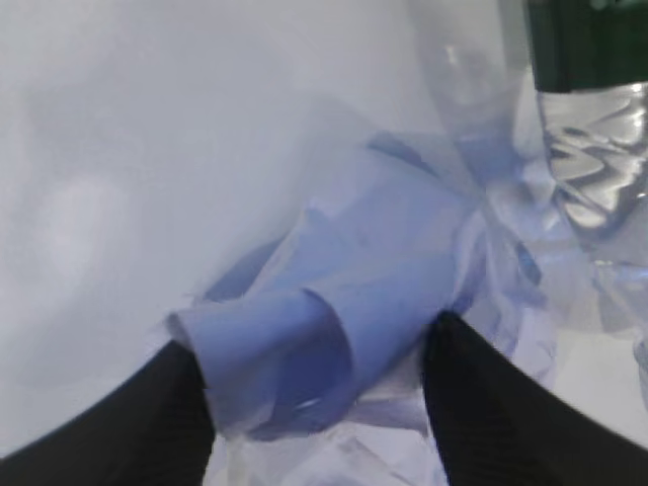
[request] I'm wondering how far pixel (463, 83) is from pixel (261, 264). (in inches)
[reply] roughly 3.2 inches
[request] Would you say pixel (46, 285) sits under 3 inches away from the camera?
[reply] no
[request] Guess how far pixel (261, 264) is from the lens. (in inches)
[reply] roughly 6.2 inches
[request] Estimate how far from the lens pixel (120, 436) is. (in inches)
[reply] roughly 2.8 inches
[request] Pixel (463, 83) and pixel (558, 329): which one is nearer to the camera?
[reply] pixel (463, 83)
